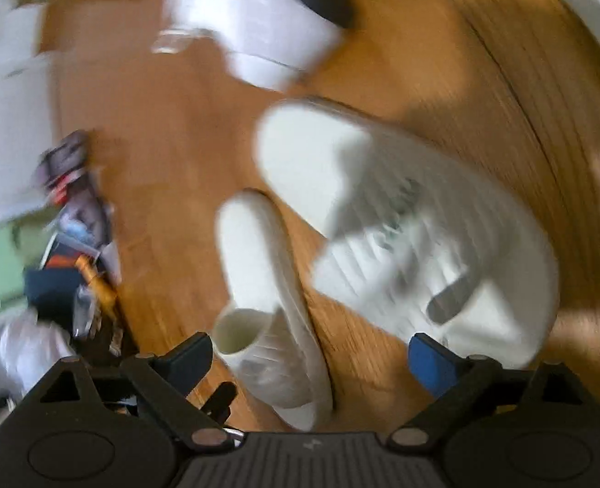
Measured from the camera, the spot at pixel (56, 270) sits behind the spot at pixel (474, 386) by 0.805 m.
Along the optical axis, the spot at pixel (59, 311) is offset behind the spot at pixel (146, 284) by 0.202 m.
The range from the camera to the spot at pixel (241, 85) is 0.329 m.
The camera is separated from the spot at pixel (597, 221) by 0.138 m.
Measured in 3D, the distance from the spot at pixel (474, 386) to the spot at pixel (59, 311) is 1.153 m.
The estimated depth of the spot at pixel (110, 284) from the camera is 0.940 m.
A straight line from the spot at pixel (597, 221) to the spot at pixel (110, 284) would be 1.105 m long.
Between the spot at pixel (146, 284) and the spot at pixel (241, 85), the distance is 0.503 m.
